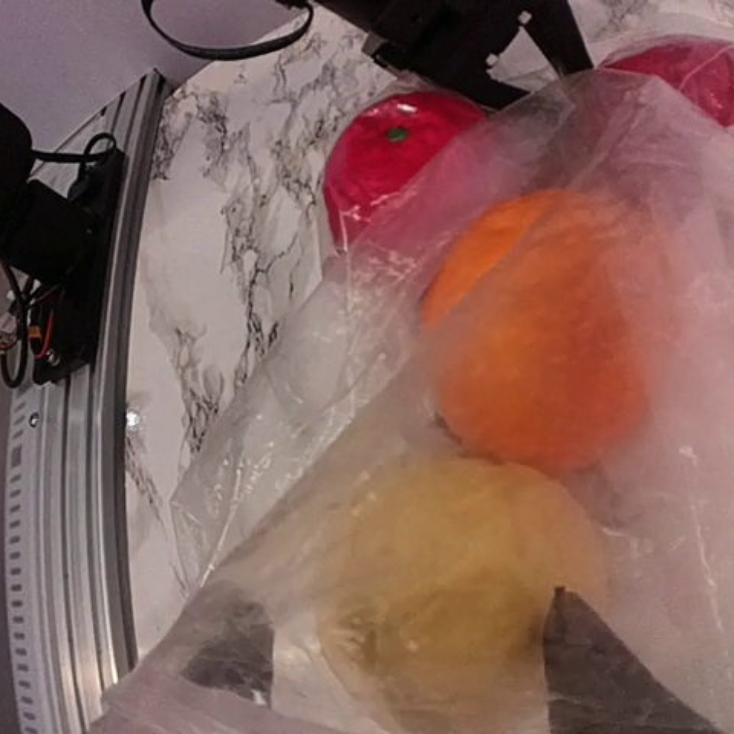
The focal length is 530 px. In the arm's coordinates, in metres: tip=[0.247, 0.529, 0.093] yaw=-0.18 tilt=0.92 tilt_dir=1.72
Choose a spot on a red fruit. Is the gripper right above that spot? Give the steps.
Red fruit: pixel (395, 138)
Going straight down, the gripper lands at: (493, 603)
Gap right in the image: about -0.005 m
Gap up in the image: about 0.140 m
Image right, in the arm's axes = (cos(yaw), sin(yaw)) = (cos(-0.18), sin(-0.18)) = (0.984, -0.179)
Image up, in the arm's axes = (-sin(yaw), cos(yaw)) = (0.179, 0.984)
Move = gap right * image right + gap up * image up = -0.005 * (0.984, -0.179) + 0.140 * (0.179, 0.984) = (0.020, 0.139) m
New position = tip + move = (0.247, 0.529) + (0.020, 0.139) = (0.267, 0.668) m
Distance to move = sqrt(0.020^2 + 0.139^2) = 0.140 m
Lined up (within 0.02 m)? 0.140 >= 0.02, so no
